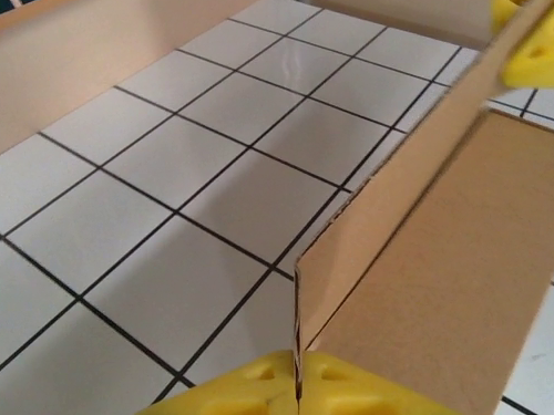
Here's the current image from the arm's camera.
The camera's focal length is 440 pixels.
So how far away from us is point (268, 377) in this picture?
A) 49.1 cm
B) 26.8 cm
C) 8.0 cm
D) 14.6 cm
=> C)
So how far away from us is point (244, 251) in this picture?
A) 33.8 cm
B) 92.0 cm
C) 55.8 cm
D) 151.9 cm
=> A)
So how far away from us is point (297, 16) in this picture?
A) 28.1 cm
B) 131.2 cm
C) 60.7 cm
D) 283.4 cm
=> C)
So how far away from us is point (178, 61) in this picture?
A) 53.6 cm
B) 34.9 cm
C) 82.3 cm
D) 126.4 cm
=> A)
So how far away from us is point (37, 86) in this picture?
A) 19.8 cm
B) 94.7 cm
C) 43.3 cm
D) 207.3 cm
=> C)
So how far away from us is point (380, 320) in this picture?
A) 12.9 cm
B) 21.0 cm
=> A)
